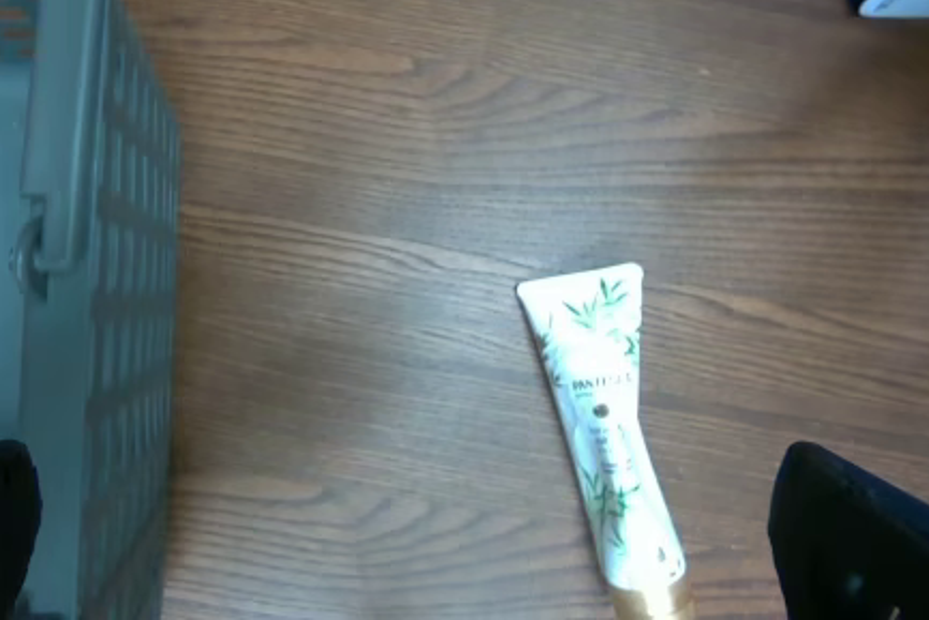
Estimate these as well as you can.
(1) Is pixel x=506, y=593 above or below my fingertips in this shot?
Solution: In the shot, pixel x=506, y=593 is below the fingertips.
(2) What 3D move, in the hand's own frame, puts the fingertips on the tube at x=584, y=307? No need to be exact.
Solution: Move 12 cm to the right, 16 cm down and 30 cm forward.
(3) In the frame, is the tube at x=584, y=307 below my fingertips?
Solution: No.
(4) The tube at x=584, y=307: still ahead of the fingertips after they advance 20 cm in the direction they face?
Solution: yes
